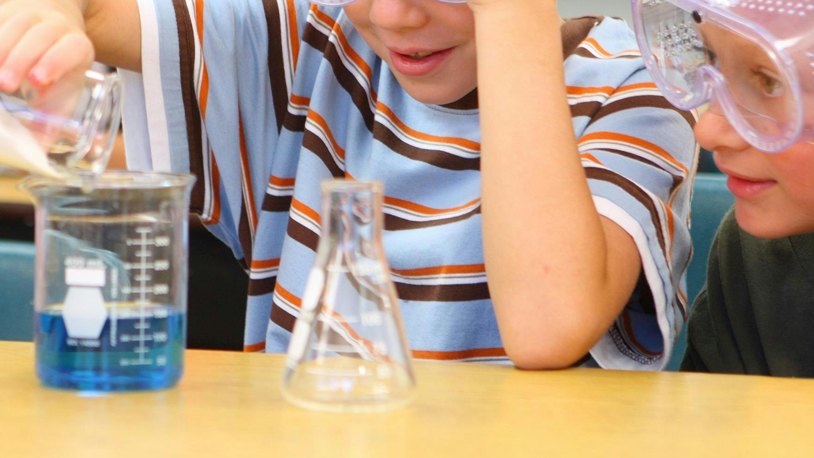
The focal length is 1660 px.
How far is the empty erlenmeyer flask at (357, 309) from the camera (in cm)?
115.4
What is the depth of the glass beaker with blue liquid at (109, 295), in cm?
116.5
